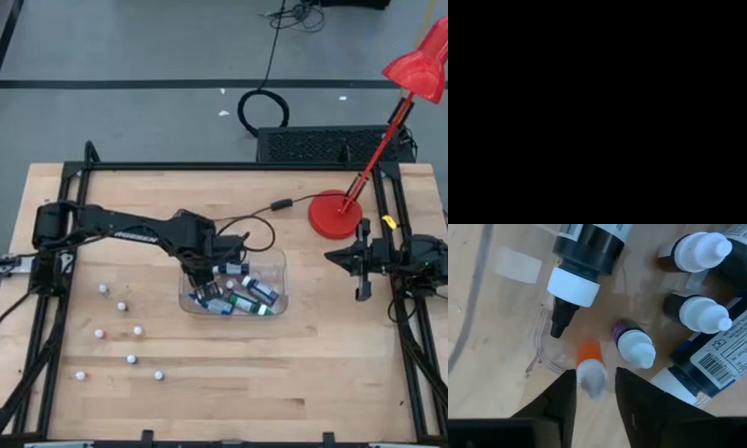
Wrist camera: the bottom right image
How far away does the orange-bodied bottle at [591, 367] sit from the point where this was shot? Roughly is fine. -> Estimated at 0.11 m.
